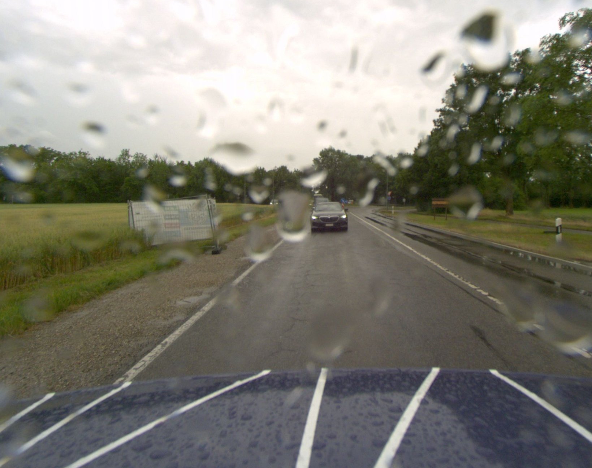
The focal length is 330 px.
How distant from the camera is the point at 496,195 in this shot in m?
63.5

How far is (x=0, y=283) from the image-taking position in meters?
7.75

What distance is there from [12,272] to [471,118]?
3166 centimetres

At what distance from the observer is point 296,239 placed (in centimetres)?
1428

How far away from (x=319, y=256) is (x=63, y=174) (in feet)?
311

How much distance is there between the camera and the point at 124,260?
38.2 ft

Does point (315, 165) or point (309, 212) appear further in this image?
point (315, 165)

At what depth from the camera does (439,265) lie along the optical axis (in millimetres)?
7985

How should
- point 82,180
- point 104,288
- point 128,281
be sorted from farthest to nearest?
point 82,180 → point 128,281 → point 104,288

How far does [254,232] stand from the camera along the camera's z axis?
1973cm

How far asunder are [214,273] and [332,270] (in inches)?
122

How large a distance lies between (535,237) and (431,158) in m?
24.6

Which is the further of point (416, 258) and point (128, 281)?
point (416, 258)

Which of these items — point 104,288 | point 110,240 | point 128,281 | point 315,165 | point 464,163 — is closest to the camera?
point 104,288

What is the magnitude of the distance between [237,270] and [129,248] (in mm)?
5207

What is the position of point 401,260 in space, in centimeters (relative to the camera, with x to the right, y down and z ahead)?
(293, 70, 888)

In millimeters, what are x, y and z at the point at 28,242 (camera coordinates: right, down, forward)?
(-7052, 176, 9547)

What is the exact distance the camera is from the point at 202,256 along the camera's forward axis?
482 inches

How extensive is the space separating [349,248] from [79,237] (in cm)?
849

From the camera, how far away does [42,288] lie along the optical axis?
811cm

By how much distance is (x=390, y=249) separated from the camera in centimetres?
1082

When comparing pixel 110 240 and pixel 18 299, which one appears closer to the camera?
pixel 18 299

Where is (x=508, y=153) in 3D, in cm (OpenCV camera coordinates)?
(1824, -679, 2597)
